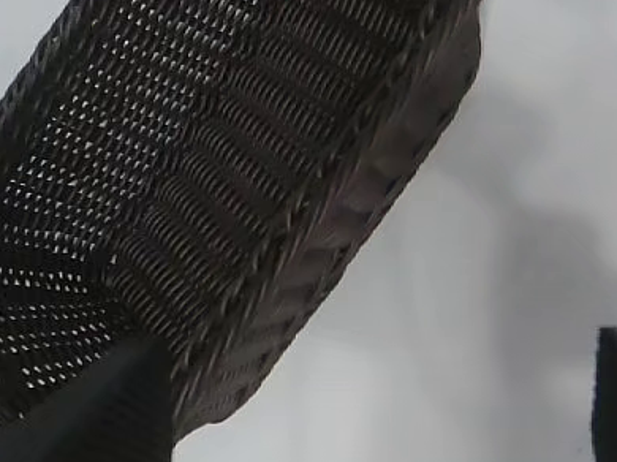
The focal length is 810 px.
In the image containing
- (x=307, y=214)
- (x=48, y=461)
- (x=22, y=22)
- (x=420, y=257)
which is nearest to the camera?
(x=48, y=461)

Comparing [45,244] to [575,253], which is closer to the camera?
[575,253]

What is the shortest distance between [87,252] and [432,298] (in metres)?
0.187

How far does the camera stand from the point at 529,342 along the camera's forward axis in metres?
0.320

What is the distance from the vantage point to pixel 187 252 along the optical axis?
0.411 meters

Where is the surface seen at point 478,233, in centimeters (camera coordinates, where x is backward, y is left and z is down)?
(-34.1, -7.3, 0.1)

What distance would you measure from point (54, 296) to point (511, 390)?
0.735 feet

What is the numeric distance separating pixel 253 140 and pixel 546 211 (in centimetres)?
15.4

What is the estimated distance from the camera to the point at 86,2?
36.9 centimetres

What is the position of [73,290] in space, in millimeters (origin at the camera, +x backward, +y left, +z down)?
(-417, 116, 29)

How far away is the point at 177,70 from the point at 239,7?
0.045 m

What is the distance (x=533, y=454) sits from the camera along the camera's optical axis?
0.310 m

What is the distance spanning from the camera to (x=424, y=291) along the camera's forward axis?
34.9 centimetres

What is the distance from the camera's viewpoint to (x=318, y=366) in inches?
14.52

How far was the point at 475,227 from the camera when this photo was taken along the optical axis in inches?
13.50

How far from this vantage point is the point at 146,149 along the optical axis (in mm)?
420

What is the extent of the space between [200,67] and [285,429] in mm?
183

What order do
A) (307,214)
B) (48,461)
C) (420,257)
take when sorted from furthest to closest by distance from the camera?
(420,257), (307,214), (48,461)

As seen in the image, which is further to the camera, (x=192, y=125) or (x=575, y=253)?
(x=192, y=125)

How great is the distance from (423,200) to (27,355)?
7.34 inches

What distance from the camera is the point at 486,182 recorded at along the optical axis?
0.345 m

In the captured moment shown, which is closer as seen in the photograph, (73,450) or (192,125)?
(73,450)

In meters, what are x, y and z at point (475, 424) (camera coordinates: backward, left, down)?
(-0.324, -0.067, 0.077)
